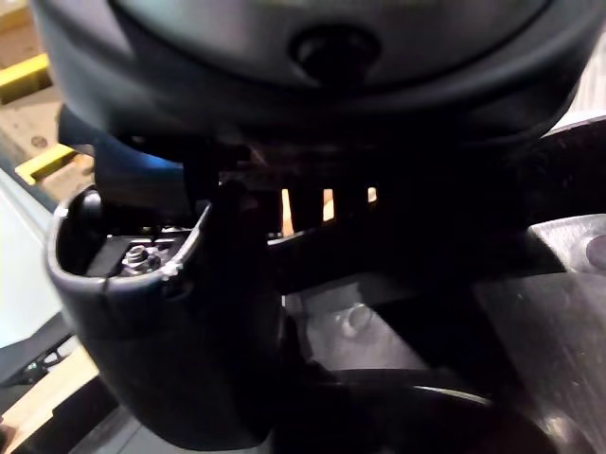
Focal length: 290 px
Say the depth of the spot at pixel (x=221, y=422). Round it. 7 cm
What distance separates the spot at pixel (x=373, y=318) from the camera? Round it. 10 cm
distance the spot at pixel (x=214, y=367) and the spot at pixel (x=267, y=160)
Round it. 5 cm
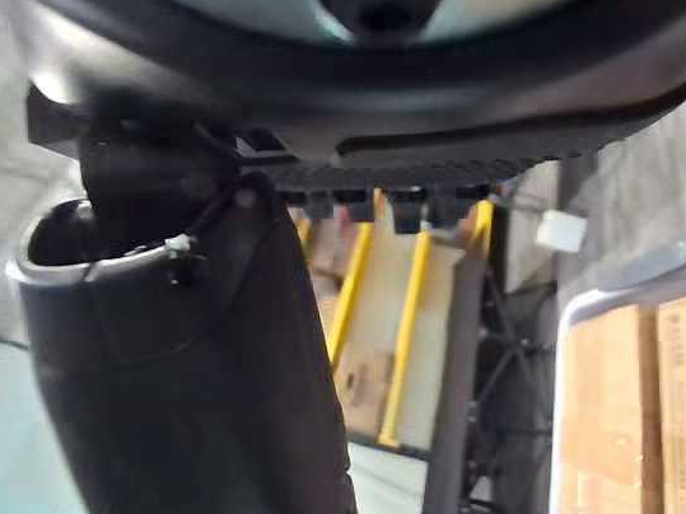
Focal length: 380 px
Say the depth of the spot at pixel (x=74, y=98). Round it. 5 cm
What distance separates the spot at pixel (x=264, y=214) from the camera? Round it. 6 cm
distance the spot at pixel (x=74, y=98) and the spot at pixel (x=288, y=509)
Round it. 7 cm
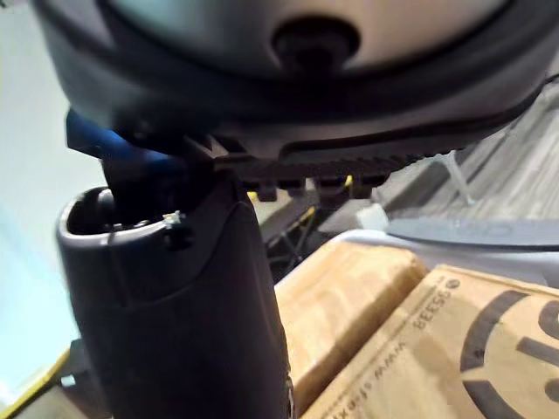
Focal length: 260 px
Say the depth of the spot at pixel (x=103, y=56). Round it. 5 cm
What distance separates the spot at pixel (x=261, y=319) from the camera? Round it. 7 cm
distance the spot at pixel (x=103, y=56) and the spot at pixel (x=260, y=287)
Round it. 6 cm
